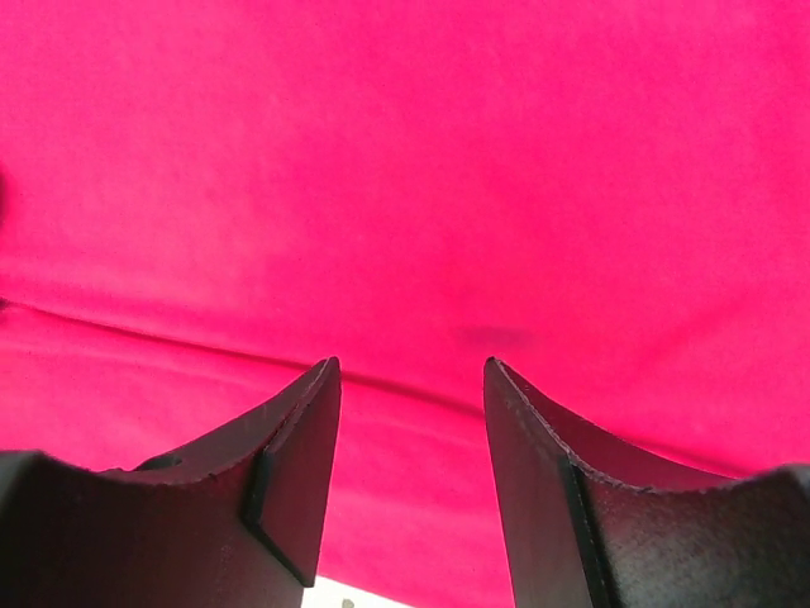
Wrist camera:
whats the distance to the pink cloth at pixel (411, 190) from the gripper fingers
Reply in plain English.
Approximately 0.069 metres.

